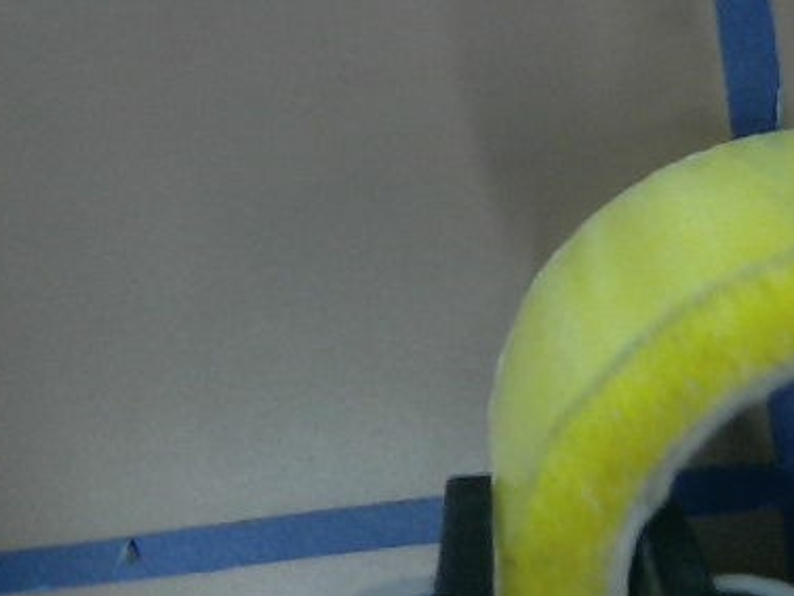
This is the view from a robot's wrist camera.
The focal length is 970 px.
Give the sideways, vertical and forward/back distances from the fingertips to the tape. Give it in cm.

Right by 2.7 cm, then up by 5.2 cm, then back by 2.6 cm.

